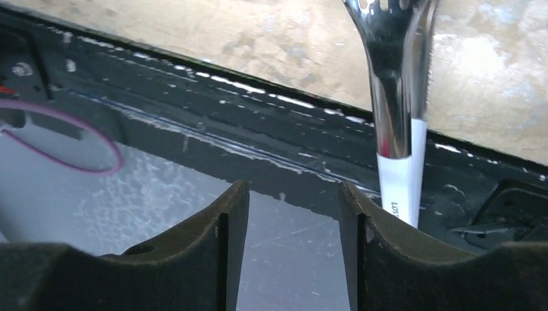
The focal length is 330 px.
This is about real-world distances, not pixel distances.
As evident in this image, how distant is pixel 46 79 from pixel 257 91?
0.223 metres

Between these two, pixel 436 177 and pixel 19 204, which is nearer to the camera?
pixel 436 177

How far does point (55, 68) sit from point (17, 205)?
1.122 feet

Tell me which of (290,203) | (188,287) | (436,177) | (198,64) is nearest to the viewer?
(188,287)

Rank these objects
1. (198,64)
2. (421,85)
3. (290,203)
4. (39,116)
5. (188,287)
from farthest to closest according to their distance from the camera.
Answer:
1. (39,116)
2. (290,203)
3. (198,64)
4. (421,85)
5. (188,287)

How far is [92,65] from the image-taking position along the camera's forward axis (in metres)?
0.305

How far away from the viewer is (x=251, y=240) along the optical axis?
1.253 ft

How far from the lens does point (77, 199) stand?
465 millimetres

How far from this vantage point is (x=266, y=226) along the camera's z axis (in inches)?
14.05

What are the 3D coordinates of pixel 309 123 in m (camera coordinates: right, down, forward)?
(0.028, -0.025, 0.258)

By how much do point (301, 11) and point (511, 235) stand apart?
0.770 feet

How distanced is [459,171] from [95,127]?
0.342 metres

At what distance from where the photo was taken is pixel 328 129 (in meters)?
0.255

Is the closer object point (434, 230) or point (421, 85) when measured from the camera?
point (421, 85)

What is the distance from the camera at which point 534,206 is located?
227 mm

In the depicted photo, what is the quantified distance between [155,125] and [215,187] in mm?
84

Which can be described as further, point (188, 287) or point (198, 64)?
point (198, 64)

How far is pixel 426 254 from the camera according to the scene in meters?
0.068

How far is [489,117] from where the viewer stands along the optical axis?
0.679 feet

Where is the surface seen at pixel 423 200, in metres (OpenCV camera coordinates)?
(0.122, 0.037, 0.260)

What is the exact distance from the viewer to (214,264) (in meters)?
0.087

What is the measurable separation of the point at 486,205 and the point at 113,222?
1.485 ft

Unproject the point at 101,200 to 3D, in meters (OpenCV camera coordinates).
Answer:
(-0.225, 0.059, 0.444)
